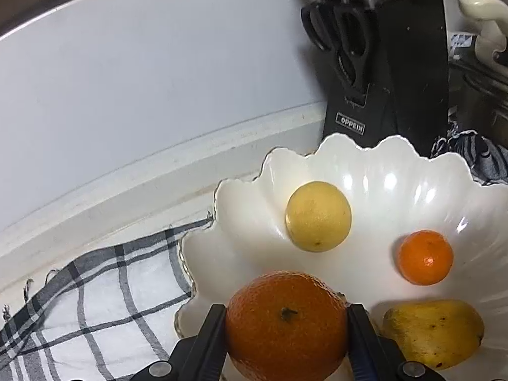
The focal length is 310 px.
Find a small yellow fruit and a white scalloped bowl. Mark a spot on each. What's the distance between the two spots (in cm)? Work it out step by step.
Small yellow fruit: at (318, 211), depth ≈ 23.7 cm
White scalloped bowl: at (398, 193), depth ≈ 28.3 cm
Offset across the image ≈ 8.7 cm
Depth offset = 28.3 - 23.7 = 4.6 cm
Distance = √(offset across the image² + depth offset²) = √(8.7² + 4.6²) = 9.8 cm
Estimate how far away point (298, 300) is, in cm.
10.1
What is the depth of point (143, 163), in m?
0.301
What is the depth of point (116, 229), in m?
0.308
